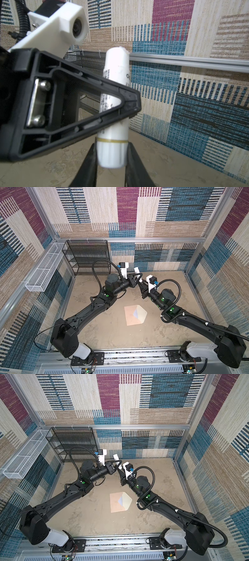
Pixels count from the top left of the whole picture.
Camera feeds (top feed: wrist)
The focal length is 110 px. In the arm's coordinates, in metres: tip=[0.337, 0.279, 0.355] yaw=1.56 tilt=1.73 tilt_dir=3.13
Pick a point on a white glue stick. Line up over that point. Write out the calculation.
White glue stick: at (116, 72)
Spot straight below the gripper: (110, 150)
Gap right in the image ≈ 0.005 m
Gap up in the image ≈ 0.018 m
Image right, in the arm's axes = (cos(yaw), sin(yaw)) = (cos(1.56), sin(1.56)) = (0.011, 1.000)
Image up, in the arm's axes = (-sin(yaw), cos(yaw)) = (-1.000, 0.011)
Move = gap right × image right + gap up × image up = 0.005 × (0.011, 1.000) + 0.018 × (-1.000, 0.011) = (-0.018, 0.005) m
Goal = tip + move = (0.337, 0.279) + (-0.018, 0.005) = (0.319, 0.284) m
Length of the move = √((-0.018)² + 0.005²) = 0.019 m
Lined up already (within 0.02 m)? 0.019 < 0.02, so yes
